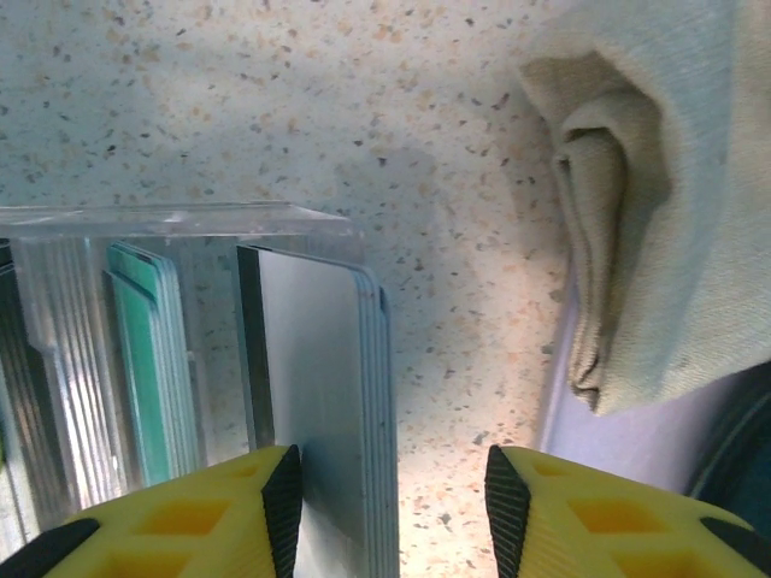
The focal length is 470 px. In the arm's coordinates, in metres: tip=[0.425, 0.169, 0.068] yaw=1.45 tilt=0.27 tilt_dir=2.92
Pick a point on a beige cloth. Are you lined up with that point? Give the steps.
Beige cloth: at (648, 89)
Going straight down, the gripper lands at: (394, 469)
Error right in the image ≈ 0.044 m
Error up in the image ≈ 0.070 m
Image right, in the arm's axes = (cos(yaw), sin(yaw)) = (cos(1.45), sin(1.45)) = (0.121, 0.993)
Image up, in the arm's axes = (-sin(yaw), cos(yaw)) = (-0.993, 0.121)
Move = error right * image right + error up * image up = 0.044 * (0.121, 0.993) + 0.070 * (-0.993, 0.121) = (-0.064, 0.052) m
Goal = tip + move = (0.425, 0.169) + (-0.064, 0.052) = (0.361, 0.221) m
Distance to move = sqrt((-0.064)^2 + 0.052^2) = 0.082 m
Lined up (within 0.02 m)? 0.082 >= 0.02, so no
